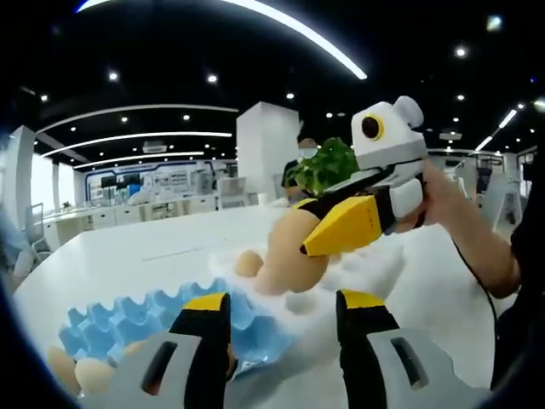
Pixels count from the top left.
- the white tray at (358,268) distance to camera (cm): 22.8
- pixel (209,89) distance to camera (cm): 280.7
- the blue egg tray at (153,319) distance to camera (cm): 11.5
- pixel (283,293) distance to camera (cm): 18.4
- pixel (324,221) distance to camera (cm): 9.7
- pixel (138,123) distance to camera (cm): 314.5
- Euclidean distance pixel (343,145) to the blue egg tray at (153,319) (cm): 80.2
